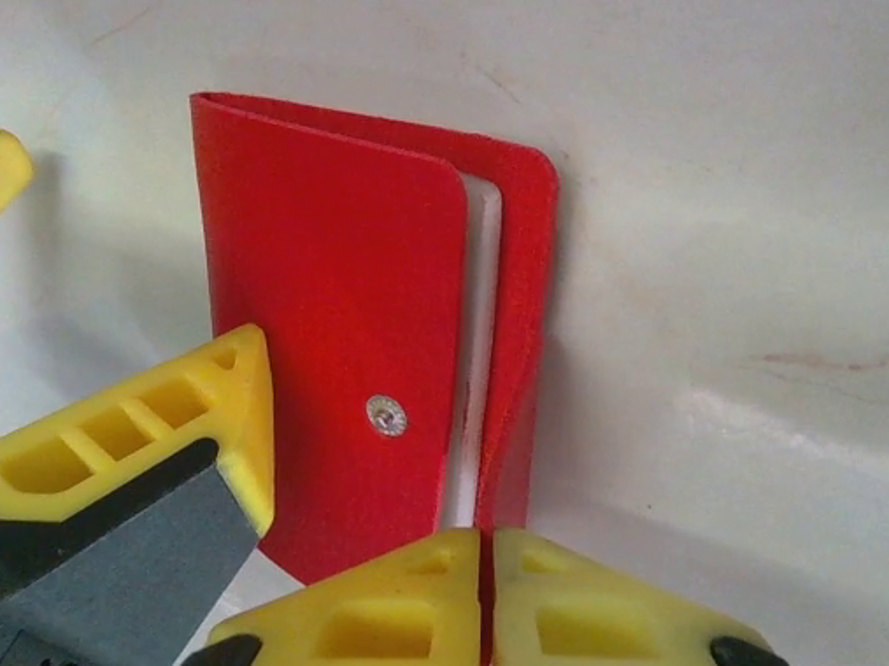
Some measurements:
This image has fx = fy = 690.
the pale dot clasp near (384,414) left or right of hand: Left
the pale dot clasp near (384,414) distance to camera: 14 centimetres
